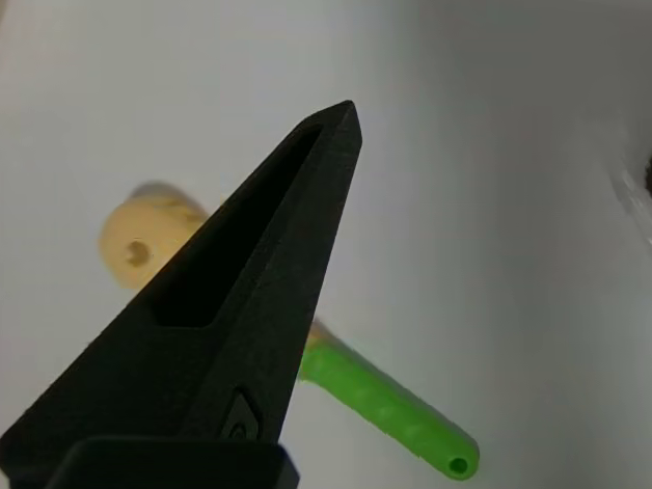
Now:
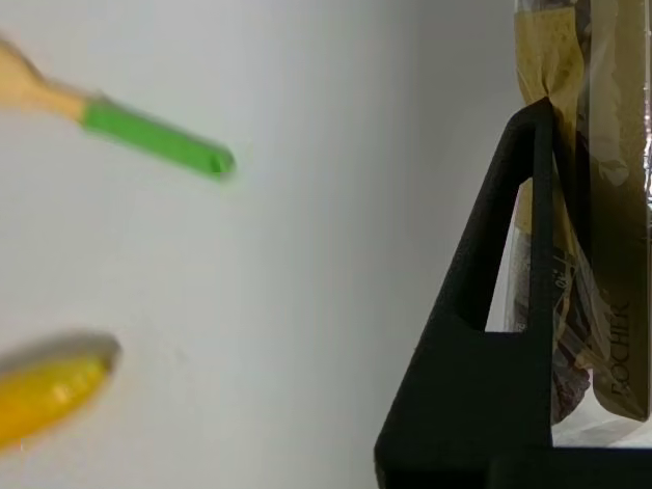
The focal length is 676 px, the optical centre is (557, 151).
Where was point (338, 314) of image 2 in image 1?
out of view
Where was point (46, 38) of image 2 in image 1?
hidden
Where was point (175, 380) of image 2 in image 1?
out of view
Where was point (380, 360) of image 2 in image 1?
out of view
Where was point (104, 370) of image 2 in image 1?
out of view
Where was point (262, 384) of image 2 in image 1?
out of view
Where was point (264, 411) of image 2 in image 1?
out of view
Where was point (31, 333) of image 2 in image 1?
out of view
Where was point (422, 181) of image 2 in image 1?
out of view
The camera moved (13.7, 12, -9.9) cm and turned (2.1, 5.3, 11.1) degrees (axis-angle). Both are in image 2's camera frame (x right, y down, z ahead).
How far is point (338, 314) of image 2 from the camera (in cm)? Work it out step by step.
Same point in image 1: out of view, so can't triangulate
Depth by eye ≈ 33.7 cm
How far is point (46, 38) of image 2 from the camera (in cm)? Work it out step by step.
Same point in image 1: hidden, so can't triangulate
Depth by eye ≈ 36.0 cm
